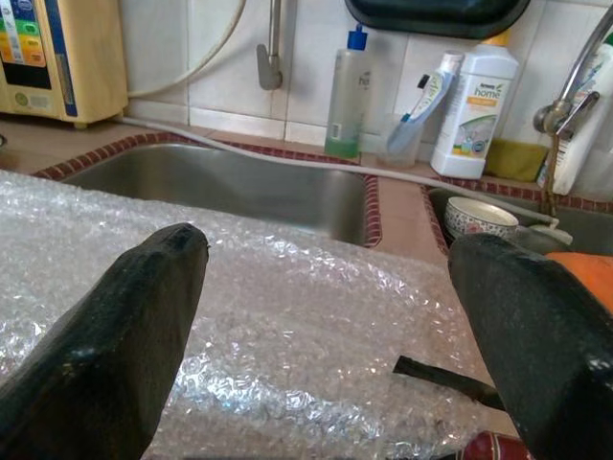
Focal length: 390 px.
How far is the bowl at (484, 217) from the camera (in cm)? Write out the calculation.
Real size ≈ 10.3 cm
Edges: (444, 217), (514, 217)
Size in pixels = 514 - 444 = 70 px
Depth = focal length × real size / size in pixels = 390 × 10.3 / 70 = 57.4 cm
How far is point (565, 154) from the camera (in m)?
0.61
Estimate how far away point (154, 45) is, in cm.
70.4
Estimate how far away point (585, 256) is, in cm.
35.7
